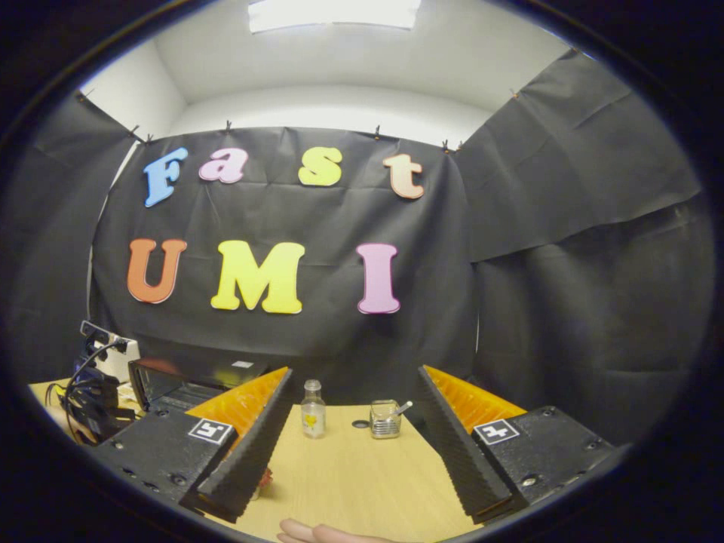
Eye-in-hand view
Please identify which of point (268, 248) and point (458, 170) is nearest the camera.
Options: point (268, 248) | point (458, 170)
point (268, 248)
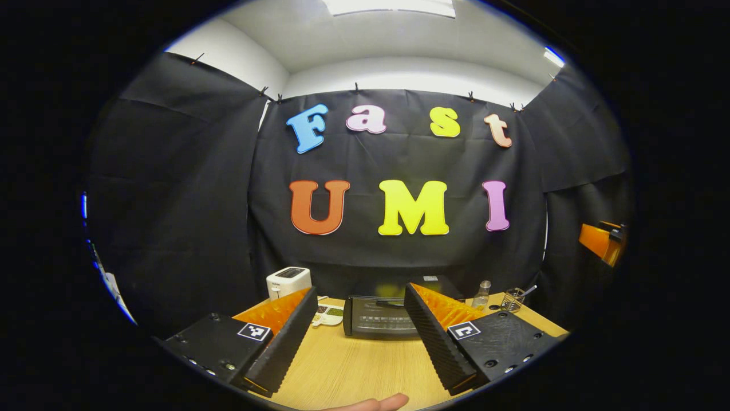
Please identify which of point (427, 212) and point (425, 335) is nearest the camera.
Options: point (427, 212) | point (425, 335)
point (425, 335)
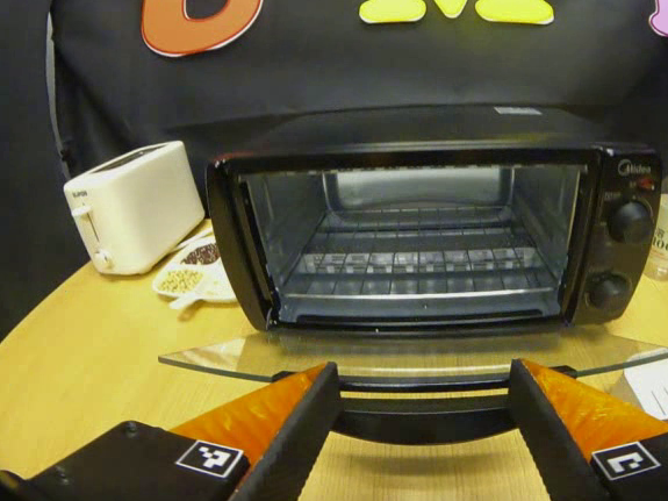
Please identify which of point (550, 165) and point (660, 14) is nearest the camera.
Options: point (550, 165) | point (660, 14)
point (550, 165)
